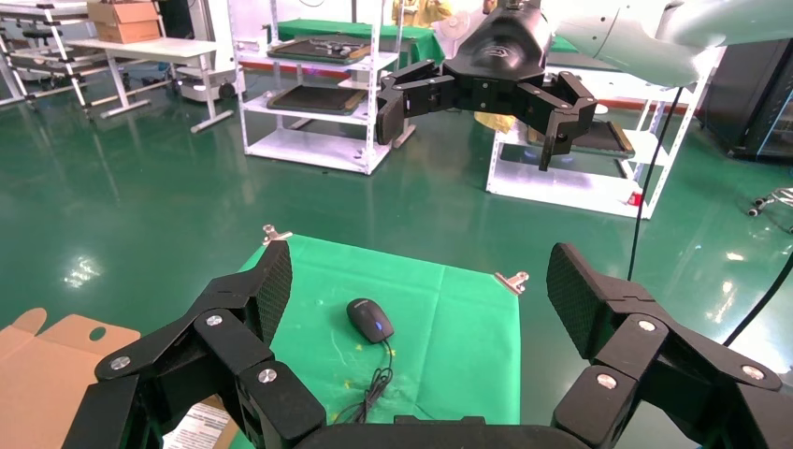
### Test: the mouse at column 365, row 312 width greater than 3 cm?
yep

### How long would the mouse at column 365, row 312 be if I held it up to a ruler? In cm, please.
The span of the mouse at column 365, row 312 along its longest direction is 9.2 cm.

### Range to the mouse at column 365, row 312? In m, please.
In camera coordinates, the mouse at column 365, row 312 has a depth of 0.750 m.

